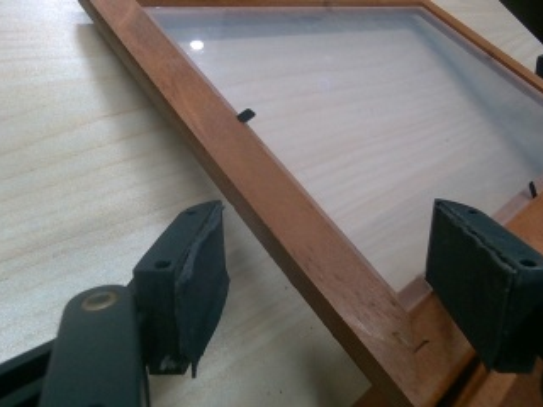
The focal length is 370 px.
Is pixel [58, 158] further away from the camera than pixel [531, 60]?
No

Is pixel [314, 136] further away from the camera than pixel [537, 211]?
Yes

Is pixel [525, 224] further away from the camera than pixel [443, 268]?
Yes

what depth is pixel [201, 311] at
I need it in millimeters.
77 millimetres

